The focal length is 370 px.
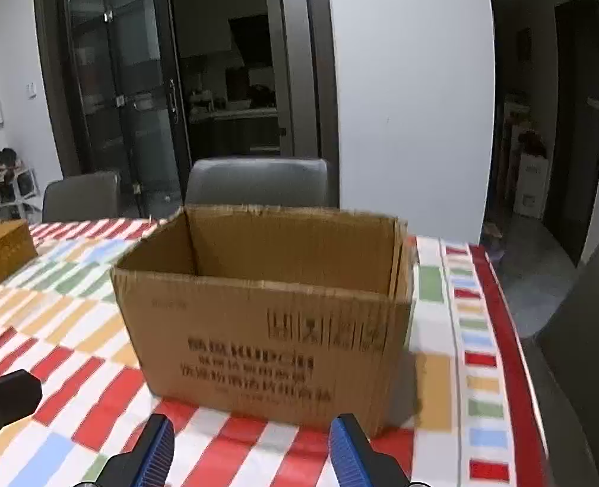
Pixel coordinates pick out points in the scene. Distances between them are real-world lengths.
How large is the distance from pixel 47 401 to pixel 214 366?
0.737 feet

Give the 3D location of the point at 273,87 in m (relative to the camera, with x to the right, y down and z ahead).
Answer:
(-0.217, -1.608, 3.509)

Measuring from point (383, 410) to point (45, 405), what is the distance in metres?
0.353

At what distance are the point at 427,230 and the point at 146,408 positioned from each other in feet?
4.340

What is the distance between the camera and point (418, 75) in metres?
1.191

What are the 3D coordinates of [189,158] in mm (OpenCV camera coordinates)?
(-512, -424, 1688)

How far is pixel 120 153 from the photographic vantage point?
1.793 m

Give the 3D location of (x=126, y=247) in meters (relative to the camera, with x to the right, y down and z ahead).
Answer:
(-0.345, -0.003, 0.683)

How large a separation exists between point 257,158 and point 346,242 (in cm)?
56.3

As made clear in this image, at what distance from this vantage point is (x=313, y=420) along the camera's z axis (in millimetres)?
283

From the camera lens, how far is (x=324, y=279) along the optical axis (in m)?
0.384

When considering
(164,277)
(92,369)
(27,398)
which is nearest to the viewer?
(27,398)

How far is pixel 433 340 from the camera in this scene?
1.320 ft

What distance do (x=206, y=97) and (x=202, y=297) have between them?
395.9cm

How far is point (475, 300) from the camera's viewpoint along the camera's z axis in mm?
480

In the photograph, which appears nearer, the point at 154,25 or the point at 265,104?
the point at 154,25

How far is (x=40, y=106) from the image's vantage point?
1630 millimetres

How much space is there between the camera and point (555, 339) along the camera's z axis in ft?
2.101

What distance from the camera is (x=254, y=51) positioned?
3.399 metres

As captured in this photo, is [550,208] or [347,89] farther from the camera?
[550,208]

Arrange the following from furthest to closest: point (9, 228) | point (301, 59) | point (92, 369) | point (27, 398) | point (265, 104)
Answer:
point (265, 104) → point (301, 59) → point (9, 228) → point (92, 369) → point (27, 398)

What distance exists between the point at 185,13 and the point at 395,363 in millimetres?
4100

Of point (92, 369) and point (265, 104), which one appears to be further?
point (265, 104)
